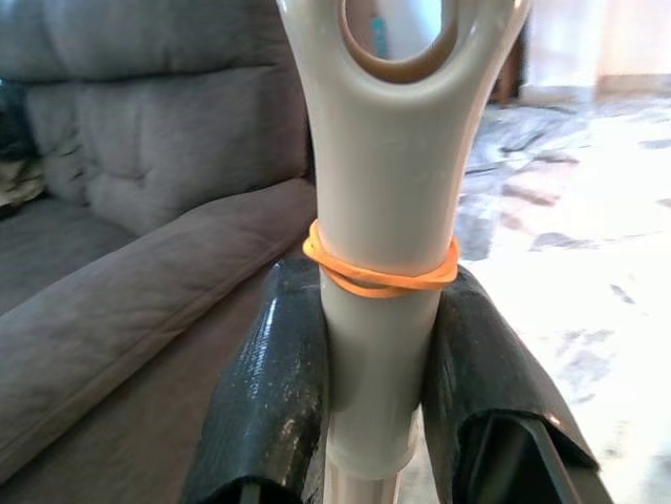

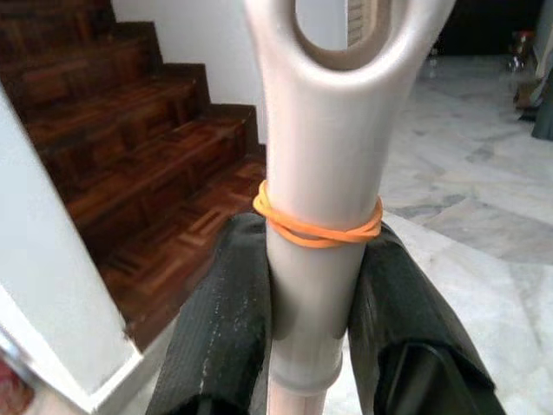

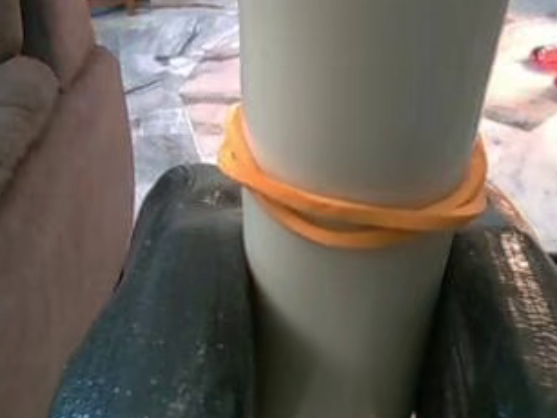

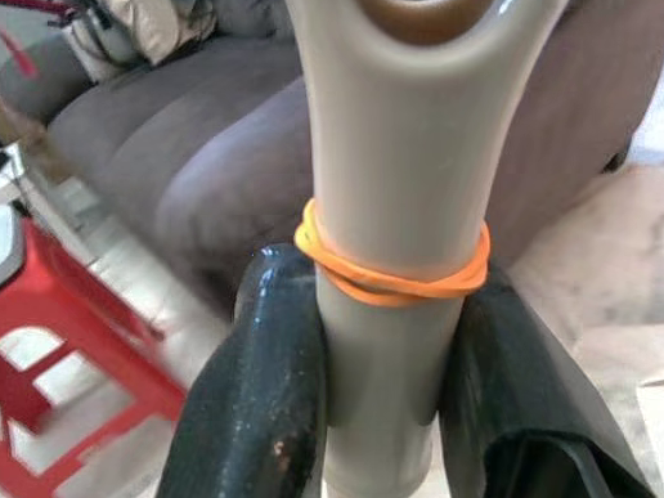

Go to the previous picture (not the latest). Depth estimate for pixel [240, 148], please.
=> approx. 2.6 in
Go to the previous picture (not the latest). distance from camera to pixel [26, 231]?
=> approx. 35.5 in
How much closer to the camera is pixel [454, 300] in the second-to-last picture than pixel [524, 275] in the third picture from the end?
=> 39.5 in
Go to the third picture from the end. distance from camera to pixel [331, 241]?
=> approx. 2.5 in
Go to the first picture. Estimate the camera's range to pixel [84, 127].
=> approx. 40.2 in
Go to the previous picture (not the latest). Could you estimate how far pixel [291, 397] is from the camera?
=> approx. 3.2 in
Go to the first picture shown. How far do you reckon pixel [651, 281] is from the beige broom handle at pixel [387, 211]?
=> approx. 50.1 in
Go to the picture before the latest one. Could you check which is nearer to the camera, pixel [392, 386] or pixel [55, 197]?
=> pixel [392, 386]
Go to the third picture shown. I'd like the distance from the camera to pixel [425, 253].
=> approx. 2.7 in
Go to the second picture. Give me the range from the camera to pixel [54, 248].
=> approx. 25.8 in
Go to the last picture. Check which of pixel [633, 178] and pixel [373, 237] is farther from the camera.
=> pixel [633, 178]
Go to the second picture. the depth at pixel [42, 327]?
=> approx. 26.7 in
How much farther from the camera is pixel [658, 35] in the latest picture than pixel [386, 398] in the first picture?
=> 32.5 in
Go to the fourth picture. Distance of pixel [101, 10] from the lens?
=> approx. 51.8 in
